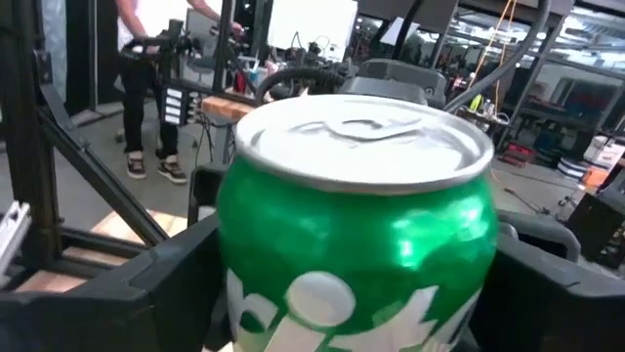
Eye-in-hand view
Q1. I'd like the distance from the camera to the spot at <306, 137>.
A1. 6.7 cm

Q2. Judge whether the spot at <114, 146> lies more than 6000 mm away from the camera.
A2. no

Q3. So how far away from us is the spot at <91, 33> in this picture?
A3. 265.0 cm

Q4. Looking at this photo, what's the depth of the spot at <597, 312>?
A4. 5.3 cm

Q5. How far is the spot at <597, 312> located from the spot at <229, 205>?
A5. 6.8 cm

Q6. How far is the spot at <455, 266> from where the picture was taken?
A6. 5.7 cm

